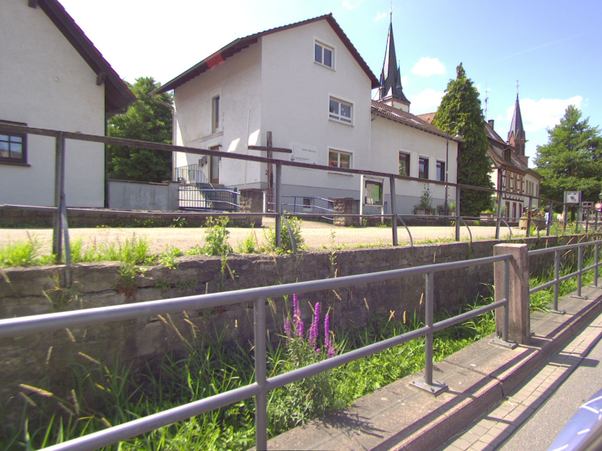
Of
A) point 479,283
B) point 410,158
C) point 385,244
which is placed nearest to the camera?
point 385,244

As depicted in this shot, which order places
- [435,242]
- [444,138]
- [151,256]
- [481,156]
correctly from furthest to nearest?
1. [481,156]
2. [444,138]
3. [435,242]
4. [151,256]

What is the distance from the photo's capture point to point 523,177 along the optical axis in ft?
131

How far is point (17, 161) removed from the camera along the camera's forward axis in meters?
10.4

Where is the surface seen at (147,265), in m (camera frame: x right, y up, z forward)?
(-1.26, -0.32, 3.04)

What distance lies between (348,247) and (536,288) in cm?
544

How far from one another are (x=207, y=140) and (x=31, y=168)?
10.3 m

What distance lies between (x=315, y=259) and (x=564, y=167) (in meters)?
56.3

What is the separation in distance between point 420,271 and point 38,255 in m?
4.46

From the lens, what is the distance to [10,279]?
2.36 m

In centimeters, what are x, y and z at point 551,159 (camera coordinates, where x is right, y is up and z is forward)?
(3203, 806, 4827)

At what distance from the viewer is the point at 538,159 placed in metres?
53.6

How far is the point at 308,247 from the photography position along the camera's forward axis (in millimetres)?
4356

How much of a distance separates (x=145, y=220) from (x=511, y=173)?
37.5 metres

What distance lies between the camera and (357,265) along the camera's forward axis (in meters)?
4.46

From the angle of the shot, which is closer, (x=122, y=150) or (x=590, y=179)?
(x=122, y=150)

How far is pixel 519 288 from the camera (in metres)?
6.72

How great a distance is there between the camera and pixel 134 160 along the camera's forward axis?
100 ft

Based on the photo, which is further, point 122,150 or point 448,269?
point 122,150

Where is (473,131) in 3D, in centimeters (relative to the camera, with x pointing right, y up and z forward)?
(1402, 734, 3060)

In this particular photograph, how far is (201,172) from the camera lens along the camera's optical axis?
2058cm

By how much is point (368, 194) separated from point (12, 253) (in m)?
12.1

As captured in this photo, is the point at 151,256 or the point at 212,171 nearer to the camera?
the point at 151,256
